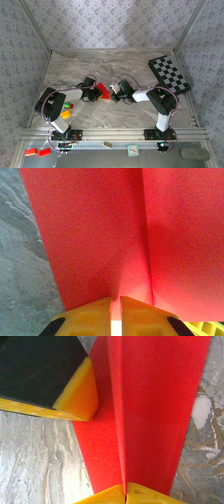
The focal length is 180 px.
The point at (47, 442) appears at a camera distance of 5.5in.
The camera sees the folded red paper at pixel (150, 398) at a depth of 4.6in.
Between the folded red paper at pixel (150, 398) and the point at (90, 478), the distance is 2.6in.
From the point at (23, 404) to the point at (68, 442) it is 1.9in.
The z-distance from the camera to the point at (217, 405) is 3.9in.
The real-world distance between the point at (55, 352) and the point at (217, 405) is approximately 3.7in.
